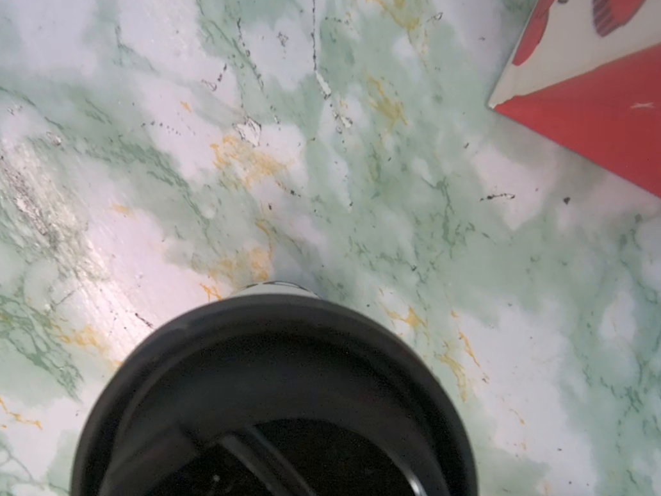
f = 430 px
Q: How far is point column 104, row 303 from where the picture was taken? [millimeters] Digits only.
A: 184
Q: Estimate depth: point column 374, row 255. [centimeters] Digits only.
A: 19.9
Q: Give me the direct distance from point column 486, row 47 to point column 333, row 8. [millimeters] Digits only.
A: 65
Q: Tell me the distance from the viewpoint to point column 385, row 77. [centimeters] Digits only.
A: 19.3
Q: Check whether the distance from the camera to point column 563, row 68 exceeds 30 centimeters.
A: No.
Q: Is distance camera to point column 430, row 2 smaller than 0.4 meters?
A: Yes.
